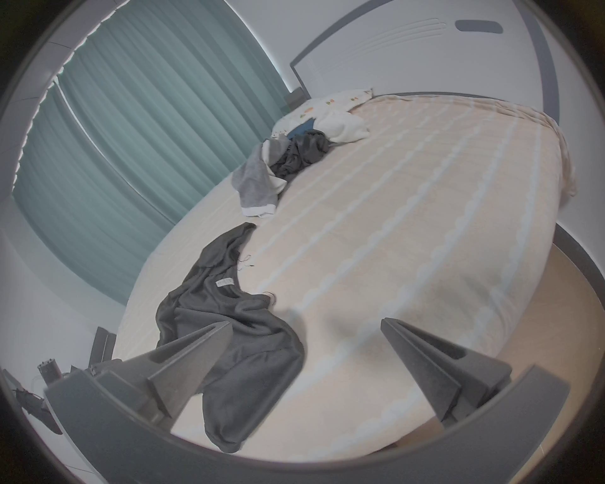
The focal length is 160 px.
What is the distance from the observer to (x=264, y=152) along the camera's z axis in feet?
1.231

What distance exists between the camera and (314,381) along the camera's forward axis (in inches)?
5.33

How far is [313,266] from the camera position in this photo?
0.750 feet

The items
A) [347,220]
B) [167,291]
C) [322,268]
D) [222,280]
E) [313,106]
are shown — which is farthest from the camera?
[313,106]

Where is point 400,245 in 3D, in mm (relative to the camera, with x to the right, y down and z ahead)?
(120, 5, 180)

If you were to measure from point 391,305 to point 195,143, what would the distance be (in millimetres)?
1709

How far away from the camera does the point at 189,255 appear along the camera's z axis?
518 millimetres

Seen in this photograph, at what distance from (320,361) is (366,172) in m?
0.325

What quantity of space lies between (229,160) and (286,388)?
1.668 meters

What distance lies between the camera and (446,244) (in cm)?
14.8

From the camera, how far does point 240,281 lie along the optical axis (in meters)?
0.287

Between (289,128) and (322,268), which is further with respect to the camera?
(289,128)

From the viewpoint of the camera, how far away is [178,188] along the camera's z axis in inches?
50.24

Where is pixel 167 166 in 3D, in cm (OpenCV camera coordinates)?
(-121.0, -68.0, 112.8)

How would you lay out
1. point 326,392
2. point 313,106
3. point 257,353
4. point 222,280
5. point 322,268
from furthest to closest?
point 313,106 → point 222,280 → point 322,268 → point 257,353 → point 326,392

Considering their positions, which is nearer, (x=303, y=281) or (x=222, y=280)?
(x=303, y=281)

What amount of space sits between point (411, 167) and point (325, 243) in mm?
211

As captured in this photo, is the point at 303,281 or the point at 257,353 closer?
the point at 257,353

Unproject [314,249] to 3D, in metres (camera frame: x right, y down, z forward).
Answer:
(0.020, 0.011, 0.247)

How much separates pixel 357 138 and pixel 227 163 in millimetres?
1363

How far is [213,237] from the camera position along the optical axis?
1.573 ft

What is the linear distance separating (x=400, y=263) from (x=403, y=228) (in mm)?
51

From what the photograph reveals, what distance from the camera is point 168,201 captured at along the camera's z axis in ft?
4.232
